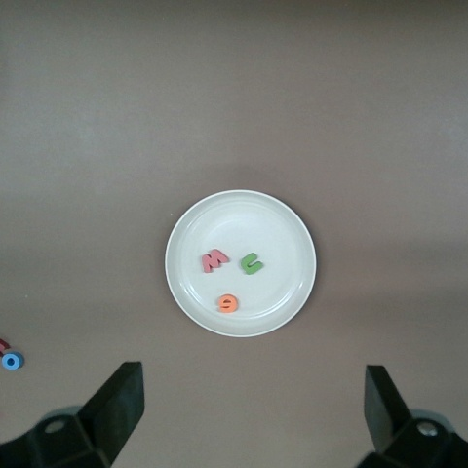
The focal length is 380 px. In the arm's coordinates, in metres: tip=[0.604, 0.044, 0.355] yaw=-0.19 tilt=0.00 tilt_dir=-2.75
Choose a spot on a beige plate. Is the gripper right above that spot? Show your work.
Beige plate: at (281, 220)
Where the gripper would land: (272, 249)
Offset right in the picture: about 0.013 m
Offset up in the picture: about 0.038 m
Picture right, in the arm's axes = (cos(yaw), sin(yaw)) = (cos(-0.19), sin(-0.19)) = (0.982, -0.189)
Picture up, in the arm's axes = (-sin(yaw), cos(yaw)) = (0.189, 0.982)
Move = offset right * picture right + offset up * picture up = 0.013 * (0.982, -0.189) + 0.038 * (0.189, 0.982) = (0.020, 0.035) m
New position = tip + move = (0.604, 0.044) + (0.020, 0.035) = (0.624, 0.079) m
Length of the move = sqrt(0.020^2 + 0.035^2) = 0.040 m
Lined up (within 0.02 m)? 0.040 >= 0.02, so no
